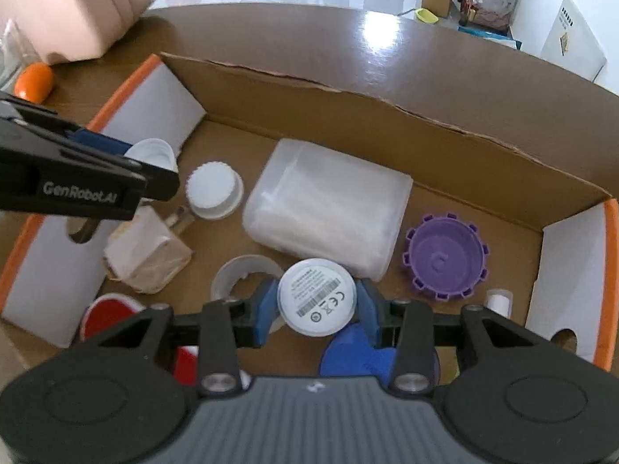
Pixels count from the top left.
Any idea how wide the white cap @ x=213, y=187 is (mm)? Tell me briefly.
Width-wise, the white cap @ x=213, y=187 comes in at 40 millimetres.
Can you tell me which is farther away, the white cap @ x=213, y=187 or the purple lid? Answer in a sentence.
Ranking the white cap @ x=213, y=187 and the purple lid by depth, the farther comes out as the white cap.
